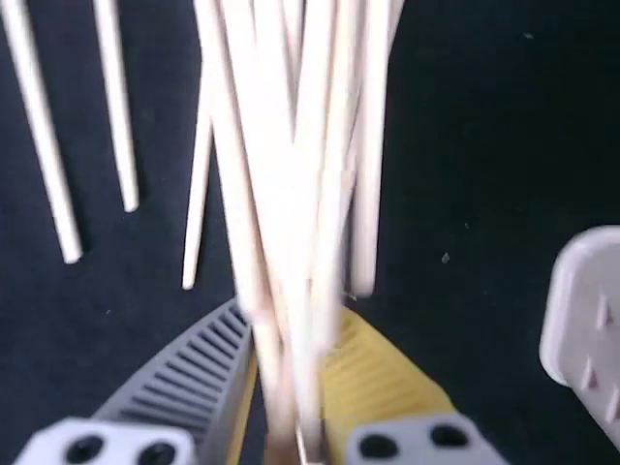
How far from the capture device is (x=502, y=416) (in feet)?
0.65

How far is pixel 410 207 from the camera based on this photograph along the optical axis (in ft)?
0.56

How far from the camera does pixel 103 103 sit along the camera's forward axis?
0.16 m

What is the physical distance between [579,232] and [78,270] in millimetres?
201

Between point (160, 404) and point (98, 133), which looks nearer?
point (160, 404)

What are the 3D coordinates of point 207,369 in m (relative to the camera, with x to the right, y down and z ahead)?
(-0.020, 0.031, 0.095)

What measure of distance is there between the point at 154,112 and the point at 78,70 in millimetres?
30

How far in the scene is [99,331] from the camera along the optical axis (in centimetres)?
19.3

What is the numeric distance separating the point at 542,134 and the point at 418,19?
0.06 metres

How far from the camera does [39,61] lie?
0.16 metres

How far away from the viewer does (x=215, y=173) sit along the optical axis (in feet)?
0.55

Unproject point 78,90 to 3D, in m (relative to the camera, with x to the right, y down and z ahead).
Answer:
(-0.080, -0.050, 0.161)

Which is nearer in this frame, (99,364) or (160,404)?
(160,404)

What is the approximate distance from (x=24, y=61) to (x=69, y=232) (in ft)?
0.21

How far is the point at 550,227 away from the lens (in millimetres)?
170

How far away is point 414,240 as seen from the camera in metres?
0.17

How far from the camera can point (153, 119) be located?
16.3cm

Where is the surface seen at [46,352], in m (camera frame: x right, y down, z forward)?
(-0.113, 0.056, 0.198)

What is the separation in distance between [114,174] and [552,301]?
181 mm

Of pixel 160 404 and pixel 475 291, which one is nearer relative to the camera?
pixel 160 404
